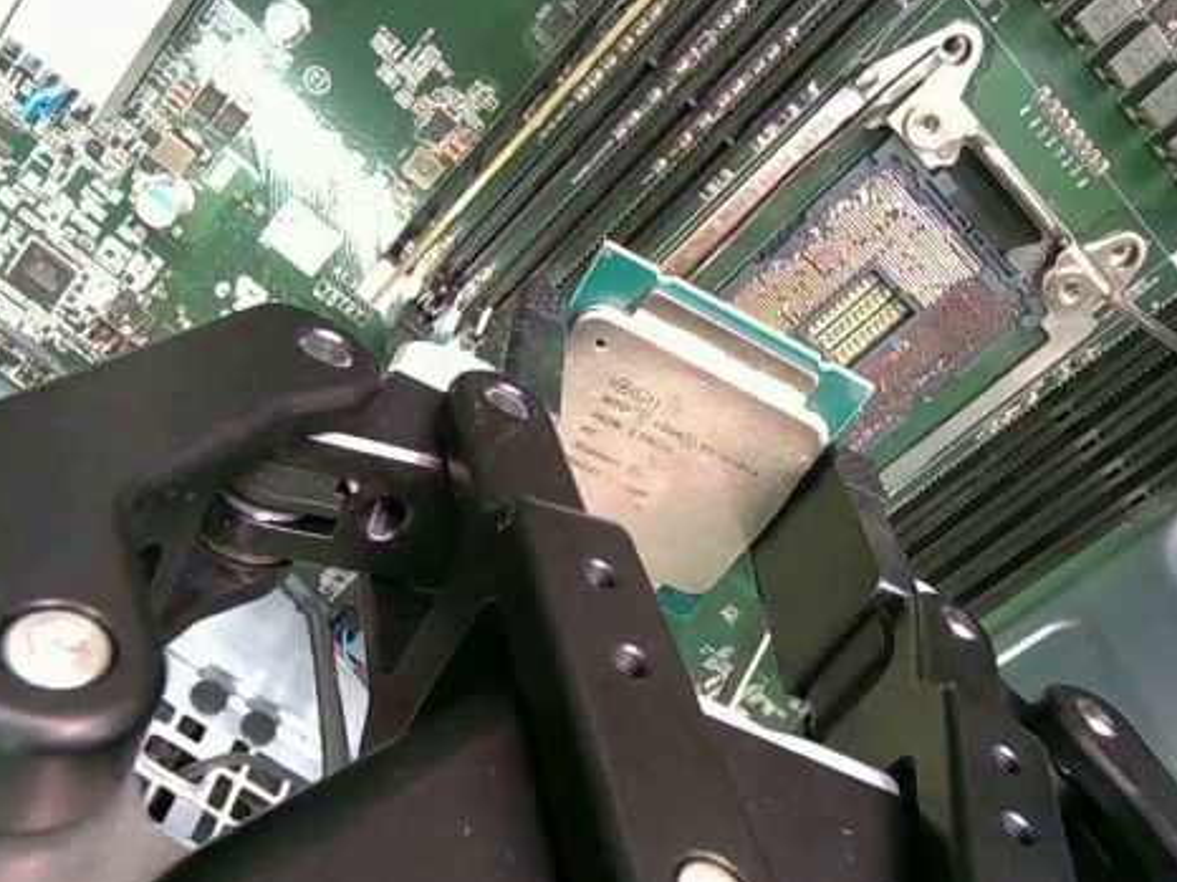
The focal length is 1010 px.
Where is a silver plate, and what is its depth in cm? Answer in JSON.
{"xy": [693, 433], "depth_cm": 15.0}
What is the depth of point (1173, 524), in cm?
23.1
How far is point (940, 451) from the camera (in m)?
0.226
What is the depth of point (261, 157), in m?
0.197
